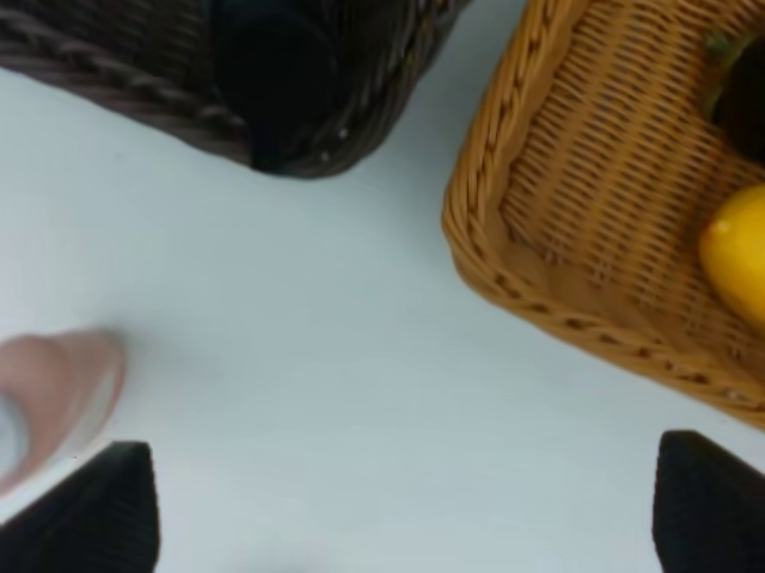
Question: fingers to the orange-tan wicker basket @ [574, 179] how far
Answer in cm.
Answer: 23

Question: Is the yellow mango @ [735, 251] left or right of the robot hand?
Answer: right

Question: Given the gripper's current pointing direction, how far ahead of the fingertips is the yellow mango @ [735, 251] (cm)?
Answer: 17

